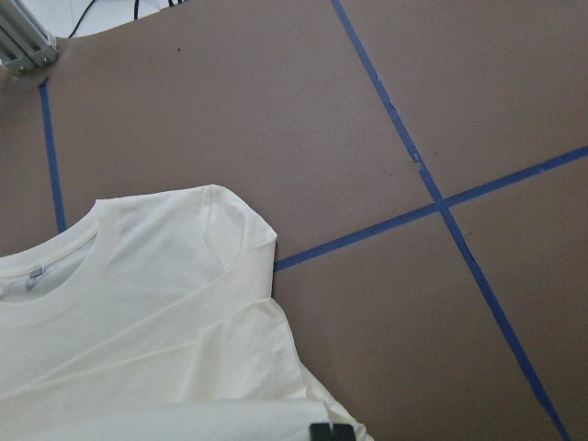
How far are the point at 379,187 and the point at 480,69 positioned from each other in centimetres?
19.3

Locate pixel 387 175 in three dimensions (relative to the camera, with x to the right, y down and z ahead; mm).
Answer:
(99, -48, 459)

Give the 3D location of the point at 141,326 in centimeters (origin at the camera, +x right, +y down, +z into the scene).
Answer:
(-15.4, 10.7, 42.5)

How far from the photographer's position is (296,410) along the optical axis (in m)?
0.213

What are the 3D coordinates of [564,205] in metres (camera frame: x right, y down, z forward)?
(0.270, -0.014, 0.425)

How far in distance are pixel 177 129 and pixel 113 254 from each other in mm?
165

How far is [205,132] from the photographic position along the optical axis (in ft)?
1.658

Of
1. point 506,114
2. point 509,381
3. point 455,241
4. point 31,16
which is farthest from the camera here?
point 31,16

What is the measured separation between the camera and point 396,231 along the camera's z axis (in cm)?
43.4

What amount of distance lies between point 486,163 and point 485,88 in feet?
0.319

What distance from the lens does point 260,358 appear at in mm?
399

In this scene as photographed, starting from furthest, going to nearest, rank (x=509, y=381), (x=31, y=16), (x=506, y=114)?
1. (x=31, y=16)
2. (x=506, y=114)
3. (x=509, y=381)

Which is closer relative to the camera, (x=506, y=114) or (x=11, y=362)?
(x=11, y=362)

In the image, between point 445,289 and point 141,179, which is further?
point 141,179

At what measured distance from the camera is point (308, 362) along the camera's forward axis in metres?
0.399

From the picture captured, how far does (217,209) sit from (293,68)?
0.670ft

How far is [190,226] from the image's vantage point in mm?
463

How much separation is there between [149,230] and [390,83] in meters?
0.324

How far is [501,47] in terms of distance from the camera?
0.503 meters

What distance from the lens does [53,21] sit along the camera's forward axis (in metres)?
0.756

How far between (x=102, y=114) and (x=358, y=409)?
0.451 metres

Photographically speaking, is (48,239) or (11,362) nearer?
(11,362)

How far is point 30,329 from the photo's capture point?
0.438 meters
